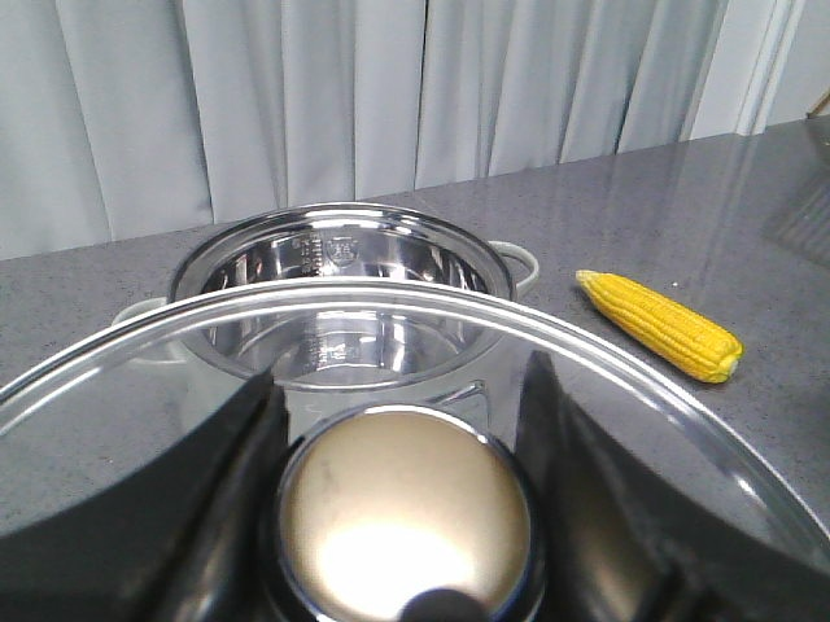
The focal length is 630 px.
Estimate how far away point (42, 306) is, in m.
0.62
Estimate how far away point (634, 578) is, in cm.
7.5
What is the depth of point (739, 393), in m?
0.56
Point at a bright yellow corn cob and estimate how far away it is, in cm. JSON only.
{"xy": [678, 333], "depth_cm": 56.2}
